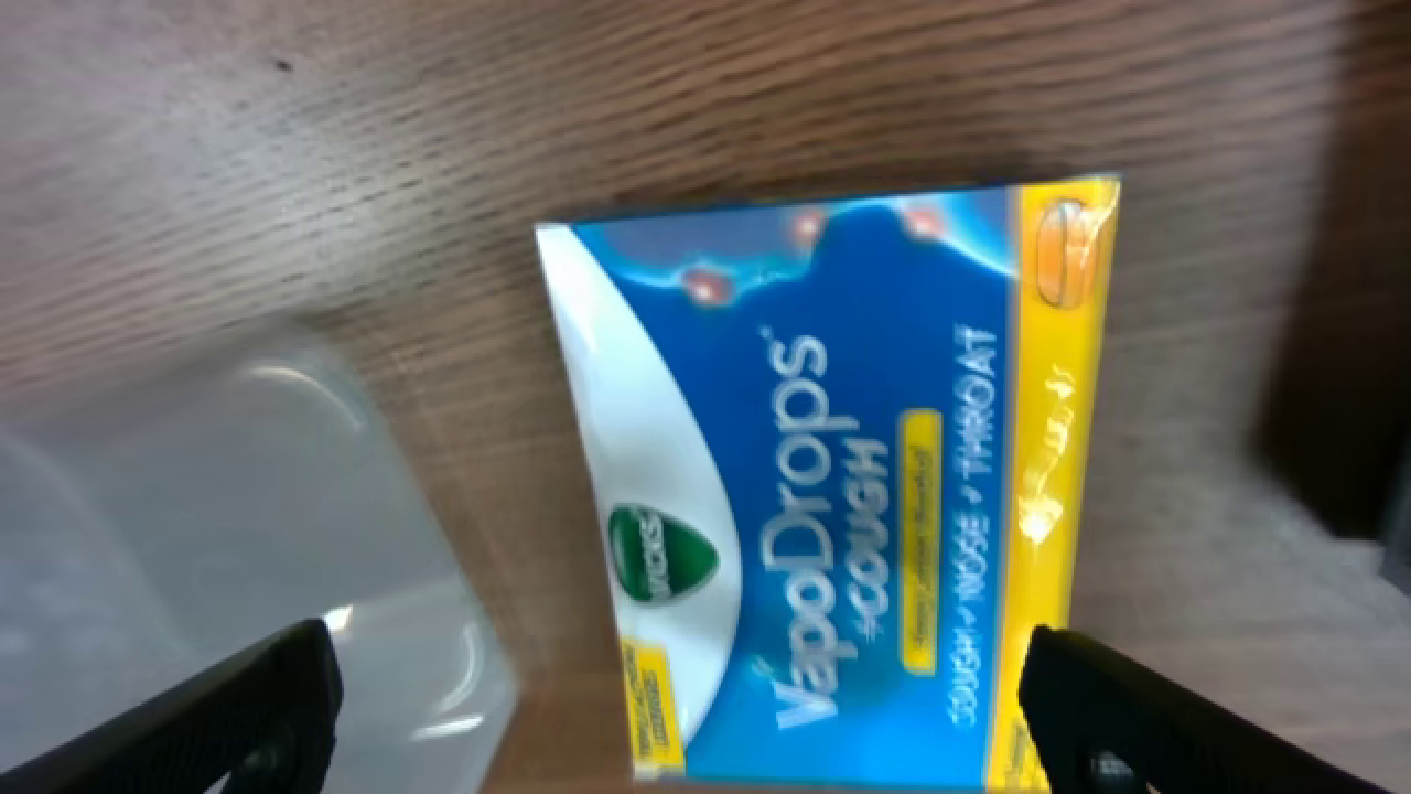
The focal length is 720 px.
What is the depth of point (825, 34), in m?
0.120
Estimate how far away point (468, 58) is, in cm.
13.1
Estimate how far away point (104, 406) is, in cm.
17.1
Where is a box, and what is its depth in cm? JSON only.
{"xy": [830, 351], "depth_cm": 10.7}
